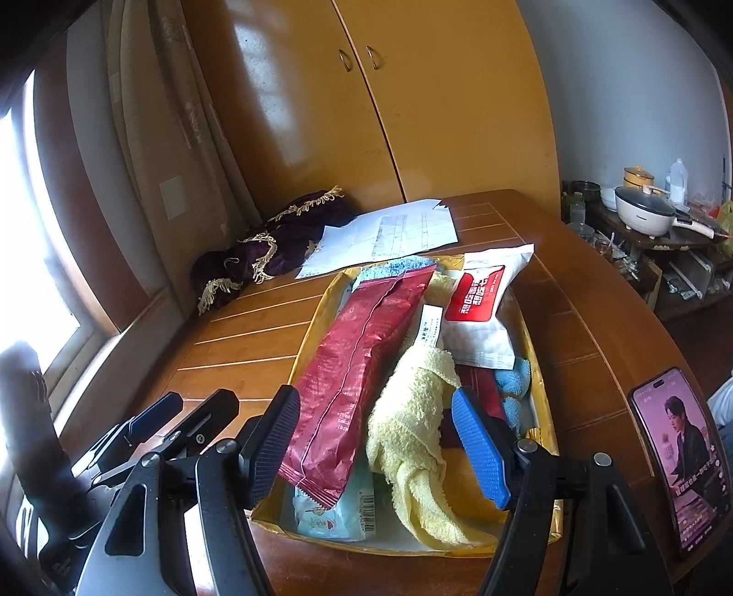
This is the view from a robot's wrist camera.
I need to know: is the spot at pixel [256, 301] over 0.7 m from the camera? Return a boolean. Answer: False
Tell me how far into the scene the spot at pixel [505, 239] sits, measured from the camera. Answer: About 0.401 m from the camera.
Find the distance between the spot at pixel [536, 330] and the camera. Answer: Approximately 0.245 m.
